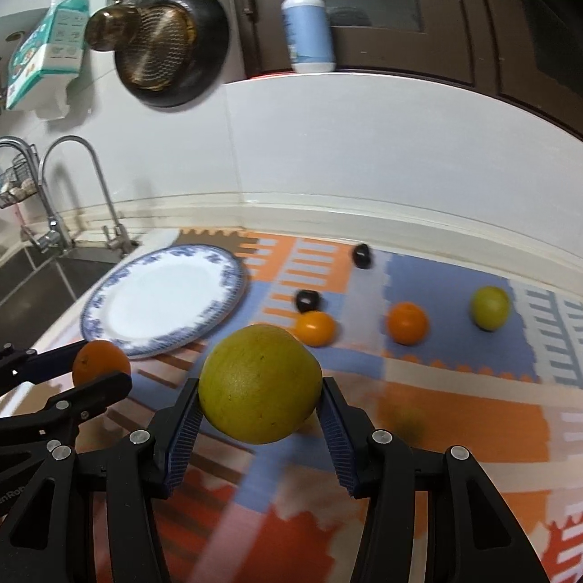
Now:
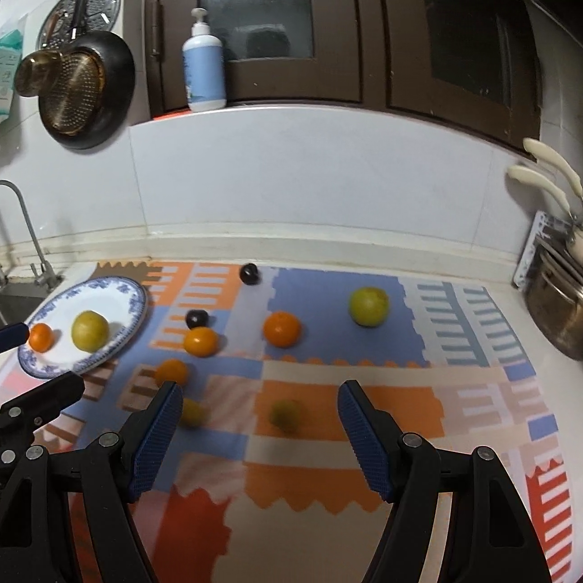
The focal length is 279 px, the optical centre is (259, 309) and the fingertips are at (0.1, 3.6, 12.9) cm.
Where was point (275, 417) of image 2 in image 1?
[400, 427]
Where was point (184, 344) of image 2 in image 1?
[294, 330]
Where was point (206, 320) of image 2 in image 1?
[318, 303]
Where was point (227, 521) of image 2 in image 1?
[332, 551]
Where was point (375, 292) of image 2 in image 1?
[500, 293]
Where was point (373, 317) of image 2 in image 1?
[495, 321]
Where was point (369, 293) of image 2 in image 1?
[494, 293]
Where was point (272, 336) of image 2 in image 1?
[396, 330]
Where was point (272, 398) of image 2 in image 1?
[396, 405]
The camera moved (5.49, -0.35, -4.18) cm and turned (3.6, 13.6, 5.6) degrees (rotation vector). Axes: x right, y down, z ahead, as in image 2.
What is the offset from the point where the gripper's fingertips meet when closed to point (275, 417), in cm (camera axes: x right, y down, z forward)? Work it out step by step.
Match in image 1: (400, 427)
Lens distortion: too large to triangulate
Depth ≈ 22.4 cm
Right of the camera ≈ 1.4 cm
Down from the camera ≈ 9.2 cm
Offset = (right, down, depth) - fingertips = (1.4, 9.2, 22.4) - (0.1, 3.6, 12.9) = (1.3, 5.6, 9.5) cm
Between the fingers? no
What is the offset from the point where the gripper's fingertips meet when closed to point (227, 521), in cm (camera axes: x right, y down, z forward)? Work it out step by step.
Match in image 1: (332, 551)
Lens distortion: too large to triangulate
Depth ≈ 15.9 cm
Right of the camera ≈ -2.4 cm
Down from the camera ≈ 15.6 cm
Offset = (right, down, depth) - fingertips = (-2.4, 15.6, 15.9) - (0.1, 3.6, 12.9) = (-2.5, 12.0, 3.0) cm
Between the fingers? no
